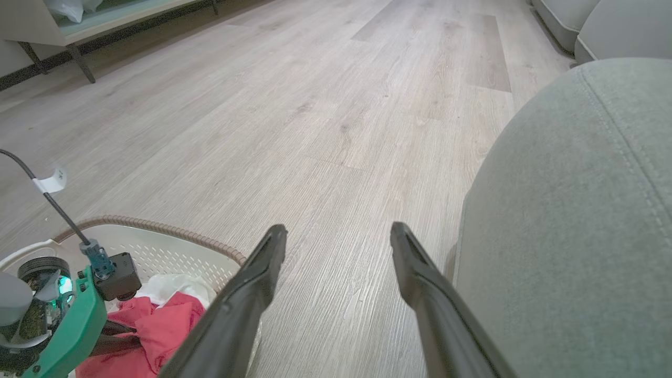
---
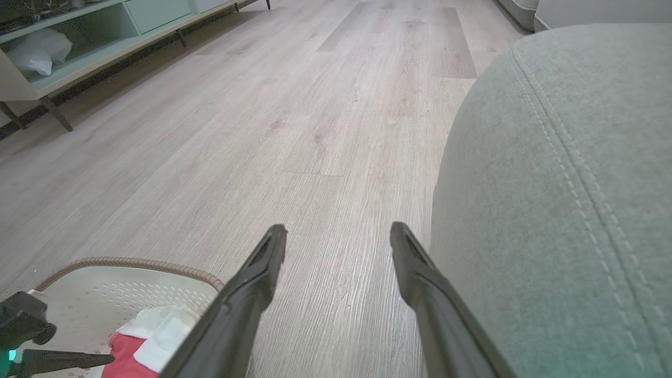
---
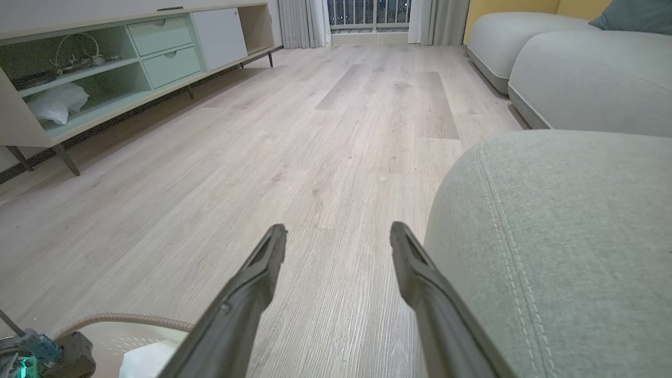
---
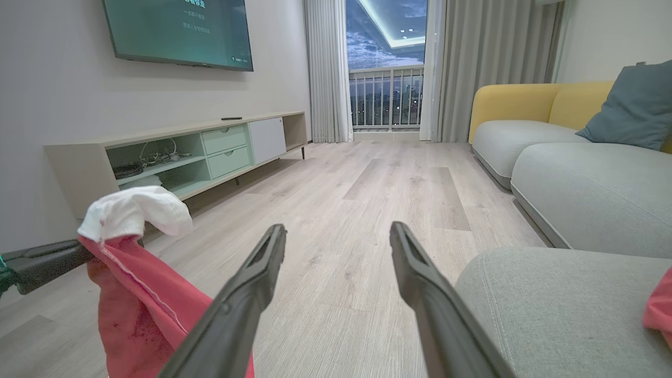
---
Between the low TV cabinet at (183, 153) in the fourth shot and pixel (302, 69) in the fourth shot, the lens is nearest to the low TV cabinet at (183, 153) in the fourth shot.
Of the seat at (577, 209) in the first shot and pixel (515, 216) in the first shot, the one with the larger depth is pixel (515, 216) in the first shot.
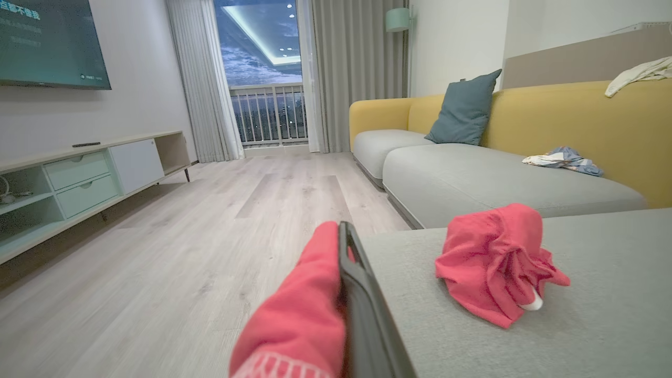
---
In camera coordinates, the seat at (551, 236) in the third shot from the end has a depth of 7 inches.
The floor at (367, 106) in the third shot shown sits 58 inches from the camera.
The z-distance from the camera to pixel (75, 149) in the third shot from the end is 49 inches.
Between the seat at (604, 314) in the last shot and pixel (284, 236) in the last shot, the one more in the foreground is the seat at (604, 314) in the last shot.
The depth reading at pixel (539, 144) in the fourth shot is 53 inches.
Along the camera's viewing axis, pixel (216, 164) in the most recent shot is 132 inches out.
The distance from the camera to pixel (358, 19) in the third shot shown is 128 inches.
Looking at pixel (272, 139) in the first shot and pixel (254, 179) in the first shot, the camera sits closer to pixel (254, 179) in the first shot.
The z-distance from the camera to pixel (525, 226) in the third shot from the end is 8 inches.
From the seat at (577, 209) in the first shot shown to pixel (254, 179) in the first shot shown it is 23 inches.
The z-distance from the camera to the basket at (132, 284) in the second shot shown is 14 inches.
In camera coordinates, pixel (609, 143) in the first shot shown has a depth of 6 inches.
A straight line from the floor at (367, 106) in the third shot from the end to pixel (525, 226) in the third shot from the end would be 54 inches long.
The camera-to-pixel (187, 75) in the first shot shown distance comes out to 40 inches.
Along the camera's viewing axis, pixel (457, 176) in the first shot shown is 25 inches out.
